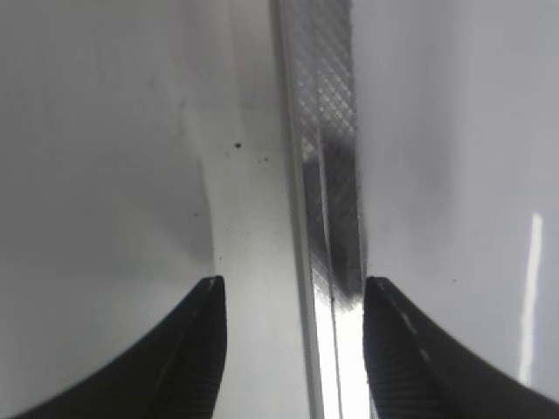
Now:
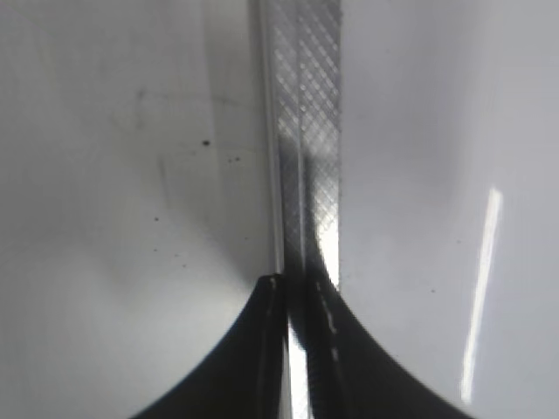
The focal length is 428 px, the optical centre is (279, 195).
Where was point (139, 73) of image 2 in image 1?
[179, 87]
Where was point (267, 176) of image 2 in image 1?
[292, 174]
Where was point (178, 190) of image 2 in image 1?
[214, 189]
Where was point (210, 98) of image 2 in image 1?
[240, 105]
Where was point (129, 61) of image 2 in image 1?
[171, 77]
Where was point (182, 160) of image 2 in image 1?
[217, 161]
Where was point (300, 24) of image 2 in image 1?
[316, 36]
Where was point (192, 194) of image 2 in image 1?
[226, 192]
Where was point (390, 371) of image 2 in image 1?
on the gripper
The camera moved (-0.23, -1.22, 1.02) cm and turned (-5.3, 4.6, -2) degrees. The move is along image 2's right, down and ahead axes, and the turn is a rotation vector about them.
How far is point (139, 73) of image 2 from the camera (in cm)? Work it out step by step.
In image 1: (179, 87)
Lens distortion: small
Without the rotation = (179, 87) rotated by (5.3, -4.6, 2) degrees = (143, 36)
Disparity in y = 36 - 73 = -37 px
Pixels from centre = 36 - 195 = -159 px
Depth = (focal length * move down - pixels from centre * move ahead) / disparity = (428 * (-1.22) - (-159) * 1.02) / (-37) = (-522.16 - (-162.18)) / (-37) = -359.98 / (-37) = 9.7 cm
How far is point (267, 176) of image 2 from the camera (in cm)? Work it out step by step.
In image 1: (292, 174)
Lens distortion: small
Without the rotation = (292, 174) rotated by (5.3, -4.6, 2) degrees = (259, 134)
Disparity in y = 134 - 176 = -42 px
Pixels from centre = 134 - 195 = -61 px
Depth = (focal length * move down - pixels from centre * move ahead) / disparity = (428 * (-1.22) - (-61) * 1.02) / (-42) = (-522.16 - (-62.22)) / (-42) = -459.94 / (-42) = 11.0 cm
